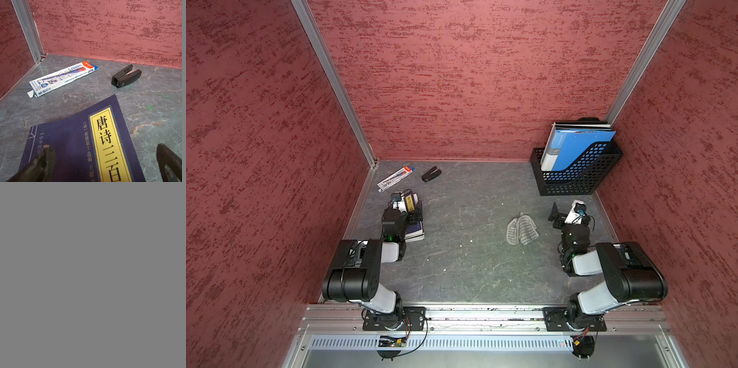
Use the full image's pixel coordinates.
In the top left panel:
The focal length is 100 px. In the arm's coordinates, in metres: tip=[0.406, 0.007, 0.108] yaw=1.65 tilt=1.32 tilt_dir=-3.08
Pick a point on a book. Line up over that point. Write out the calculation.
Book: pixel (71, 143)
Spot straight below the gripper: (104, 157)
Gap right in the image ≈ -0.040 m
Gap up in the image ≈ 0.018 m
Image right, in the arm's axes = (cos(yaw), sin(yaw)) = (cos(1.65), sin(1.65)) = (-0.079, 0.997)
Image up, in the arm's axes = (-sin(yaw), cos(yaw)) = (-0.997, -0.079)
Move = gap right × image right + gap up × image up = -0.040 × (-0.079, 0.997) + 0.018 × (-0.997, -0.079) = (-0.015, -0.041) m
Goal = tip + move = (0.406, 0.007) + (-0.015, -0.041) = (0.391, -0.034) m
Distance to move = √((-0.015)² + (-0.041)²) = 0.044 m
Lined up to begin with (within 0.02 m)? 0.044 ≥ 0.02, so no
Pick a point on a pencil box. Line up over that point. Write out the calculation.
Pencil box: pixel (62, 77)
Spot straight below the gripper: (104, 157)
Gap right in the image ≈ -0.118 m
Gap up in the image ≈ 0.207 m
Image right, in the arm's axes = (cos(yaw), sin(yaw)) = (cos(1.65), sin(1.65)) = (-0.079, 0.997)
Image up, in the arm's axes = (-sin(yaw), cos(yaw)) = (-0.997, -0.079)
Move = gap right × image right + gap up × image up = -0.118 × (-0.079, 0.997) + 0.207 × (-0.997, -0.079) = (-0.197, -0.134) m
Goal = tip + move = (0.406, 0.007) + (-0.197, -0.134) = (0.209, -0.127) m
Distance to move = √((-0.197)² + (-0.134)²) = 0.238 m
Lined up to begin with (within 0.02 m)? 0.238 ≥ 0.02, so no
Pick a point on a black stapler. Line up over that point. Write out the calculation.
Black stapler: pixel (126, 75)
Spot straight below the gripper: (104, 157)
Gap right in the image ≈ 0.068 m
Gap up in the image ≈ 0.222 m
Image right, in the arm's axes = (cos(yaw), sin(yaw)) = (cos(1.65), sin(1.65)) = (-0.079, 0.997)
Image up, in the arm's axes = (-sin(yaw), cos(yaw)) = (-0.997, -0.079)
Move = gap right × image right + gap up × image up = 0.068 × (-0.079, 0.997) + 0.222 × (-0.997, -0.079) = (-0.227, 0.050) m
Goal = tip + move = (0.406, 0.007) + (-0.227, 0.050) = (0.179, 0.057) m
Distance to move = √((-0.227)² + 0.050²) = 0.232 m
Lined up to begin with (within 0.02 m)? 0.232 ≥ 0.02, so no
